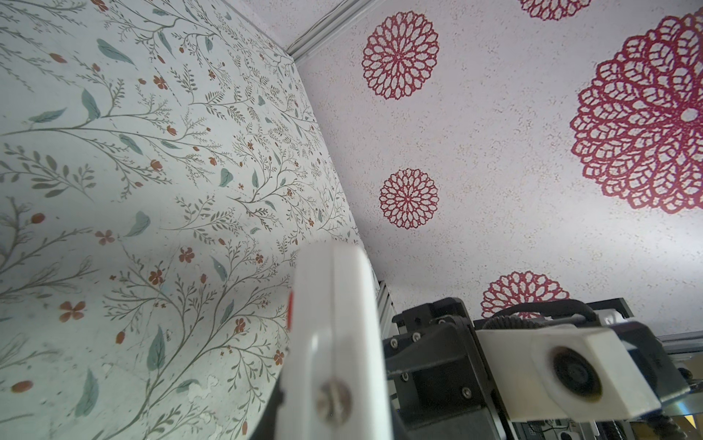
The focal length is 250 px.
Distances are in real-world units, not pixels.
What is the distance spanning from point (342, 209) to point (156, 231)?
488 millimetres

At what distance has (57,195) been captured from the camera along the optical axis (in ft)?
0.61

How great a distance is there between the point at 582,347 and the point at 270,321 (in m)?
0.30

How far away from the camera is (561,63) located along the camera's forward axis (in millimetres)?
567

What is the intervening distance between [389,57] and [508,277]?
66.9 cm

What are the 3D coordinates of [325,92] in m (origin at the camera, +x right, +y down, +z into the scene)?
(-0.018, -0.372, 0.783)

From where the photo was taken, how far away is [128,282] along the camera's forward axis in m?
0.21

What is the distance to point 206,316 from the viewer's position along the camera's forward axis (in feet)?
0.83

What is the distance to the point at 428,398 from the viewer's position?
182mm

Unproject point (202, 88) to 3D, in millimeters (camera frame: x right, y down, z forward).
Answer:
(-188, -177, 360)

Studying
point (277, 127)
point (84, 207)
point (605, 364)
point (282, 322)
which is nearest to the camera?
point (605, 364)

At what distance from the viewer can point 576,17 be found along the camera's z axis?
547 millimetres

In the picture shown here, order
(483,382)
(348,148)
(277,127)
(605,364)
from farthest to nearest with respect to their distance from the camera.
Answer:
(348,148), (277,127), (483,382), (605,364)

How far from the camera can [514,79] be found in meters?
0.60

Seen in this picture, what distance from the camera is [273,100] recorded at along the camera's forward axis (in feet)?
1.79

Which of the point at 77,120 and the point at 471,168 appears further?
the point at 471,168

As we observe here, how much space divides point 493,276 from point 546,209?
208mm

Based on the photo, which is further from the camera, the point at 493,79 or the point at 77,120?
the point at 493,79

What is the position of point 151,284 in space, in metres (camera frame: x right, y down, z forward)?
(-0.160, 0.056, 0.221)

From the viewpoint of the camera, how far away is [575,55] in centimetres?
55.7

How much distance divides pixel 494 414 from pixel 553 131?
69.1 cm

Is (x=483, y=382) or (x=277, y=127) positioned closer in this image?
(x=483, y=382)

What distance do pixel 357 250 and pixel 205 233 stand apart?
254 millimetres
